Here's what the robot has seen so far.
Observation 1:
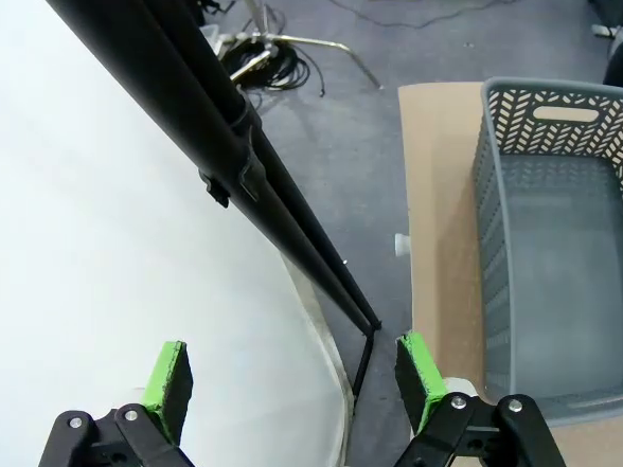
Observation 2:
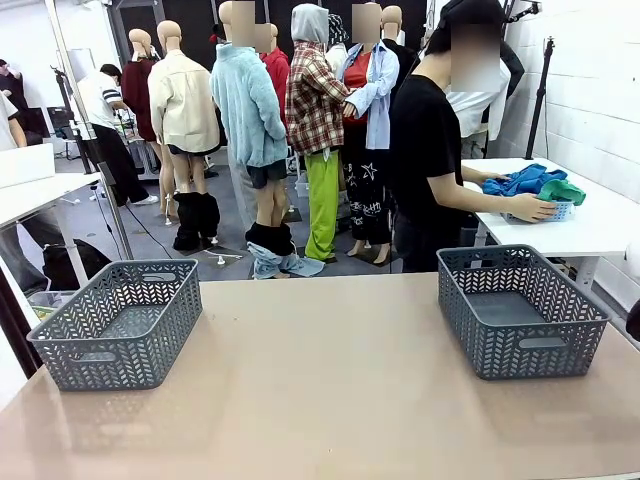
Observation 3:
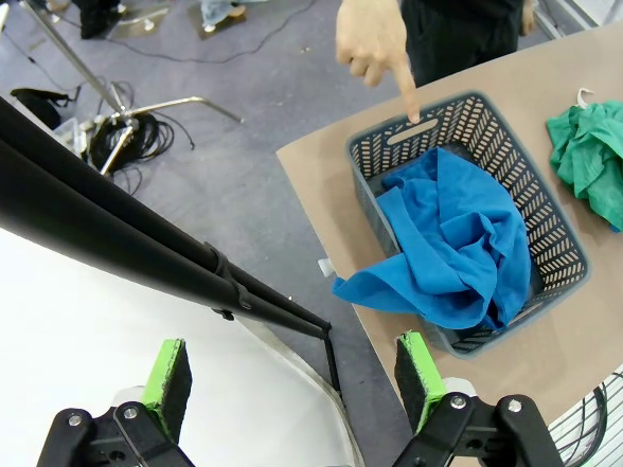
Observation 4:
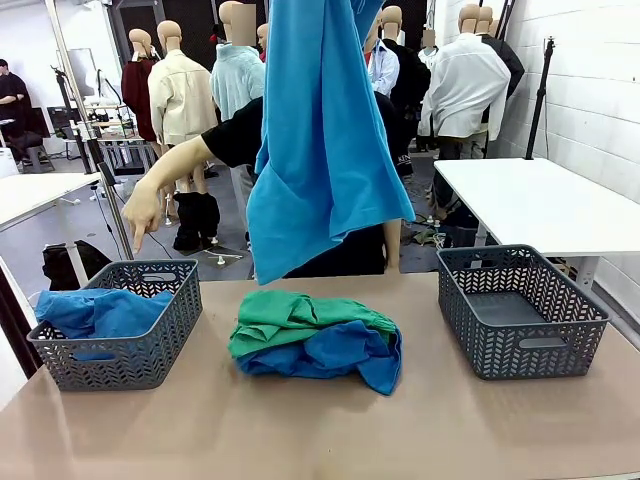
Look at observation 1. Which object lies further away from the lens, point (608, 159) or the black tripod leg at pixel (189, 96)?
point (608, 159)
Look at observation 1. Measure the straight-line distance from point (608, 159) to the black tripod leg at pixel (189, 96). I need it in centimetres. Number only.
48.6
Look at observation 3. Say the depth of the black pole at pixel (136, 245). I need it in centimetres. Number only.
17.4
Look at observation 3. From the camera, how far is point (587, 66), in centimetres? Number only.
62.1
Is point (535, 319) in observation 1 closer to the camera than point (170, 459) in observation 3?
No
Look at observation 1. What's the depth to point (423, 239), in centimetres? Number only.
40.4
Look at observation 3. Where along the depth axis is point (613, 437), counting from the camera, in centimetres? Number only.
52.1
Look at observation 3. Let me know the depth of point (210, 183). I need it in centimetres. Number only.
163.0
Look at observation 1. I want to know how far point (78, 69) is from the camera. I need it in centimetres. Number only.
52.9
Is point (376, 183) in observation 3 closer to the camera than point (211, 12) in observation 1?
Yes
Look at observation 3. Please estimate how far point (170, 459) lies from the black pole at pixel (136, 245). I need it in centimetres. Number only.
12.0
